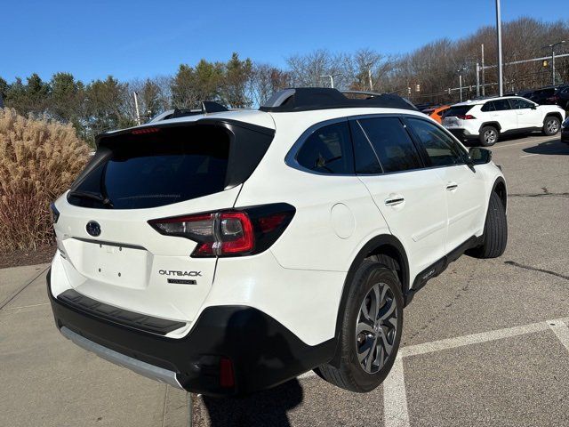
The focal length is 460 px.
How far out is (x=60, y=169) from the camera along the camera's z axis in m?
6.92

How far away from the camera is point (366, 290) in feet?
8.78

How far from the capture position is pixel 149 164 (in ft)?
8.73

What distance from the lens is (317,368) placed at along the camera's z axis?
2859 mm

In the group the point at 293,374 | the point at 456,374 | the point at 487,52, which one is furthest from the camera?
the point at 487,52

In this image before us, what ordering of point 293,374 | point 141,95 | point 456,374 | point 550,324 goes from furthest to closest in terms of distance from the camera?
1. point 141,95
2. point 550,324
3. point 456,374
4. point 293,374

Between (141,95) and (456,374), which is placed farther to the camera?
(141,95)

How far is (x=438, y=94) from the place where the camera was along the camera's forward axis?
7031 centimetres

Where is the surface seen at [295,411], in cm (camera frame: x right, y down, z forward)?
(7, 120, 282)

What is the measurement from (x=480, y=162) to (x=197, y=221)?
11.1ft

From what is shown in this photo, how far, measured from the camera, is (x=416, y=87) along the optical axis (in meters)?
63.0

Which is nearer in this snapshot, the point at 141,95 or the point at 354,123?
the point at 354,123

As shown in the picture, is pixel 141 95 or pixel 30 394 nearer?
pixel 30 394

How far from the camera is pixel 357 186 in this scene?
278cm

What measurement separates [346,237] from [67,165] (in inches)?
228

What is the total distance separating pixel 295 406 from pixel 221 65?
161 ft

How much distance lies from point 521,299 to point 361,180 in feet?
7.29

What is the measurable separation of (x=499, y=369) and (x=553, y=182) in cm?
737

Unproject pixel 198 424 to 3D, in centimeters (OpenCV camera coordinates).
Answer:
(-52, 127, 279)

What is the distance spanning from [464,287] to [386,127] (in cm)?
193

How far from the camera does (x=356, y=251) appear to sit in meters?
2.60

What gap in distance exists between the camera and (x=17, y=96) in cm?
4253

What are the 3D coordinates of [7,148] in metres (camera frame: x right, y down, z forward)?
(-3.94, -0.93, 6.59)
